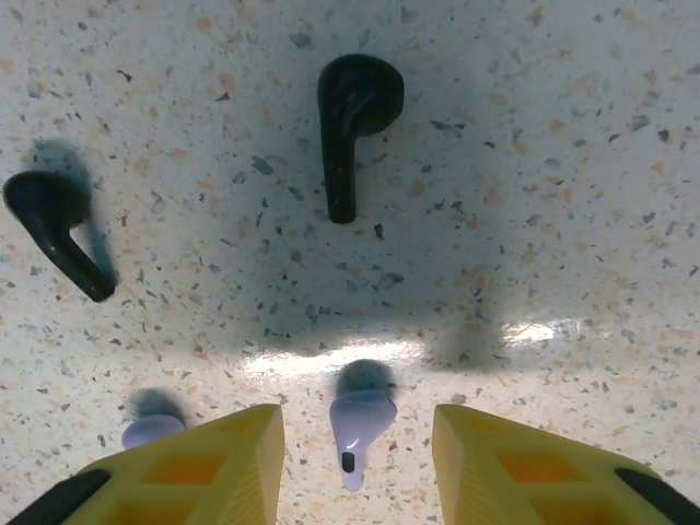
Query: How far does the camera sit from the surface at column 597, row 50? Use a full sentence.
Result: In camera coordinates, the surface at column 597, row 50 has a depth of 8.0 cm.
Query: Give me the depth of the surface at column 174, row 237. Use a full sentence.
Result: The surface at column 174, row 237 is at a depth of 10.2 cm.
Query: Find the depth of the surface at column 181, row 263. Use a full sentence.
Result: The surface at column 181, row 263 lies at roughly 10.4 cm from the camera.
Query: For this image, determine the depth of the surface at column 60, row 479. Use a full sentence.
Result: The surface at column 60, row 479 has a depth from the camera of 13.3 cm.
